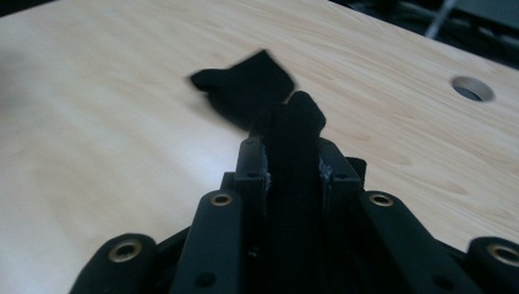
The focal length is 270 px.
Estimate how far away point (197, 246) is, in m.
0.06
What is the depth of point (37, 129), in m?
0.25
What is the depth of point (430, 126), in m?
0.28
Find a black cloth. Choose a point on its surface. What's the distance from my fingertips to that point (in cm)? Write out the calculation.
Where the fingertips would meet: at (280, 162), depth ≈ 11.2 cm
Black cloth: at (252, 85), depth ≈ 26.6 cm
Ahead = object depth - fingertip depth = 26.6 - 11.2 = 15.4 cm
Right of the fingertips ≈ -1.5 cm
Down from the fingertips ≈ -6.8 cm
Straight-line distance = sqrt(ahead^2 + right^2 + down^2) = sqrt(15.4^2 + (-1.5)^2 + (-6.8)^2) = 16.9 cm
